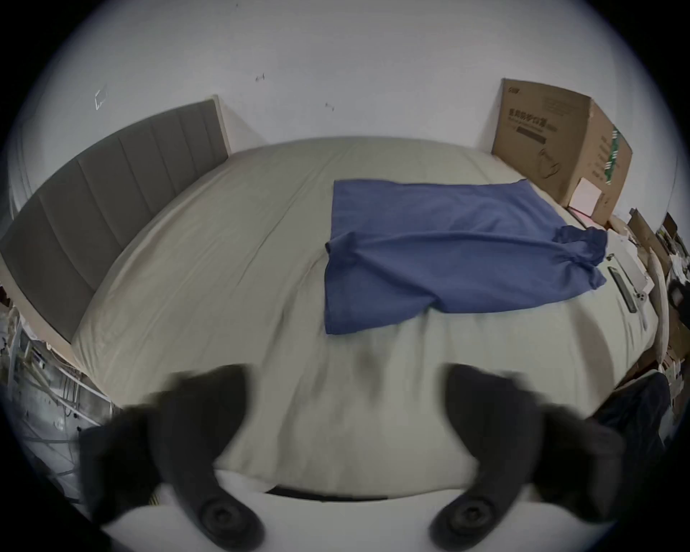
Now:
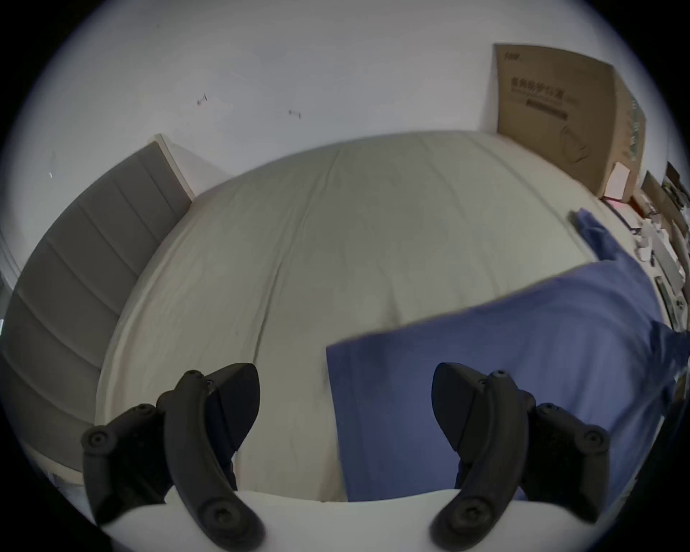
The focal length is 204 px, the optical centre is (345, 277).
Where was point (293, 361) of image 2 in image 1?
[313, 208]
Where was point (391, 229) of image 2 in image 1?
[376, 176]
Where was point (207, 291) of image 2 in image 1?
[258, 190]
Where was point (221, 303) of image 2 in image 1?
[270, 193]
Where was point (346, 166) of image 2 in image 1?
[359, 149]
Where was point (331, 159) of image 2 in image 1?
[350, 144]
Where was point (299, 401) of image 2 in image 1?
[313, 219]
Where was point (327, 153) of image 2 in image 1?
[348, 141]
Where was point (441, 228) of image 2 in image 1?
[404, 179]
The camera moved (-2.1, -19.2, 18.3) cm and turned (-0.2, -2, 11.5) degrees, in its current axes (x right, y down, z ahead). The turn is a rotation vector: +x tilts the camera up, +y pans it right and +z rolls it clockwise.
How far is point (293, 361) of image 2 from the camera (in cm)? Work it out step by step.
In image 1: (313, 208)
Lens distortion: too large to triangulate
Depth ≈ 17.6 cm
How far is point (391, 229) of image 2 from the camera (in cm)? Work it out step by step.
In image 1: (376, 176)
Lens distortion: too large to triangulate
Depth ≈ 26.8 cm
